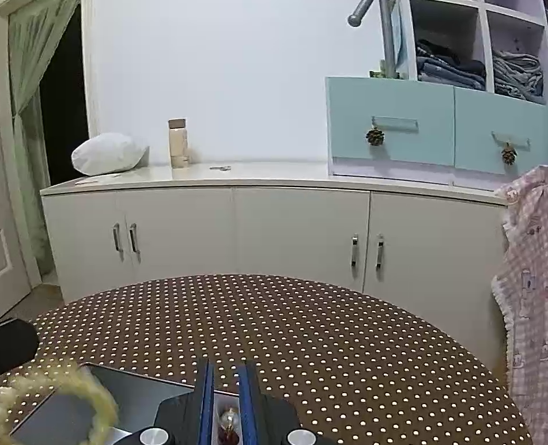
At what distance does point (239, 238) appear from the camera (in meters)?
1.019

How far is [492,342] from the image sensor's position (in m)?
0.918

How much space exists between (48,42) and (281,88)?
4.824 ft

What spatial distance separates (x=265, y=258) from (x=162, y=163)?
778 mm

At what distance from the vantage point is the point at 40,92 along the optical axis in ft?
6.539

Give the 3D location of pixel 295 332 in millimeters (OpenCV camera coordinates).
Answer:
(24, 113, 359)

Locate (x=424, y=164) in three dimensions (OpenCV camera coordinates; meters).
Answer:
(0.434, -0.176, 0.955)

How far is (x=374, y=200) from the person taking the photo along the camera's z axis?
91.2cm

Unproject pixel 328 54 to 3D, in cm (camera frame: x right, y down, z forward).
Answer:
(22.1, -64.5, 125.1)

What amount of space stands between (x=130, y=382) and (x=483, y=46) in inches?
45.85

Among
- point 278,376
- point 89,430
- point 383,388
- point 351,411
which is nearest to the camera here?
point 89,430

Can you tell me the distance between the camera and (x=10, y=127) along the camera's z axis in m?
1.777

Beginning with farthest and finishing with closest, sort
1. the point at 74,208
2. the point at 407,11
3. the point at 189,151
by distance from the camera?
the point at 189,151 → the point at 74,208 → the point at 407,11

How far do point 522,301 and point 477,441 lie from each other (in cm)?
79.1

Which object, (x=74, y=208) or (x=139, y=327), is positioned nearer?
(x=139, y=327)

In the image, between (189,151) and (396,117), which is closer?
(396,117)

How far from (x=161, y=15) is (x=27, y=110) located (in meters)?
1.330

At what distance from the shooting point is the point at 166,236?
106.5cm

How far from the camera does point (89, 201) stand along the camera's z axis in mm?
1094

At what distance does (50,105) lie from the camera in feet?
6.617

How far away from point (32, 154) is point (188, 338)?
7.838 ft

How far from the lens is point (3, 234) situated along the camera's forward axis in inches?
68.21

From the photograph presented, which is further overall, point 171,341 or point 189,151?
point 189,151
